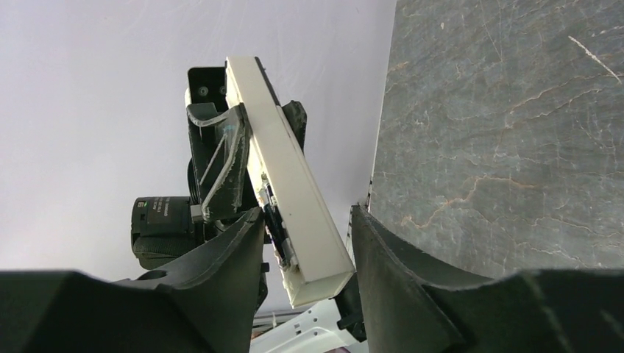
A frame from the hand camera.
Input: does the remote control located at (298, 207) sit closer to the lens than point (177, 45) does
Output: yes
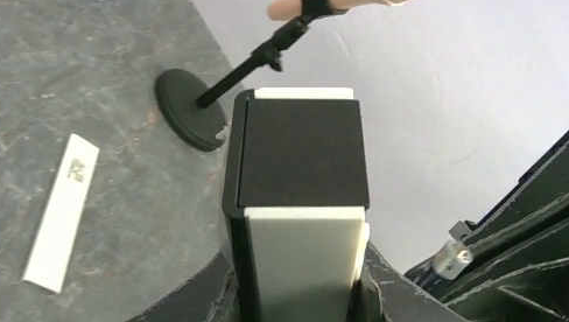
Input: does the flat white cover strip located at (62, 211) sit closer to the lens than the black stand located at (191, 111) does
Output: yes
